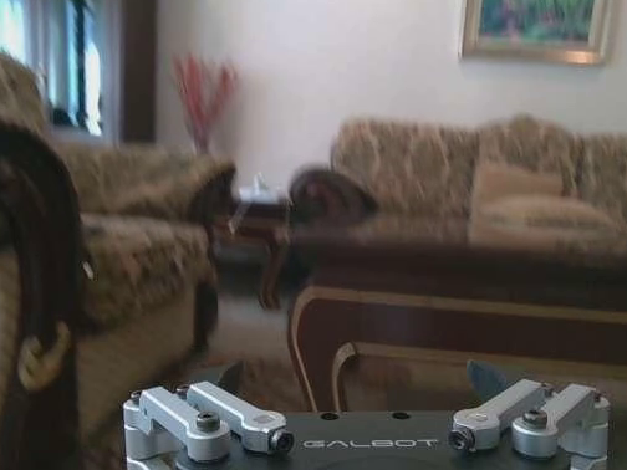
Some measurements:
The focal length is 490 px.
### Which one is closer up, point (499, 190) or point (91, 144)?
Point (91, 144).

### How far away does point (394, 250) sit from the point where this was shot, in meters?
About 0.79 meters.

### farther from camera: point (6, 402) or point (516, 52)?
Point (516, 52).

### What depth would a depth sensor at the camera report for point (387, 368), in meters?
About 1.59 meters.

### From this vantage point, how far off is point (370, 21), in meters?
About 2.85 meters.

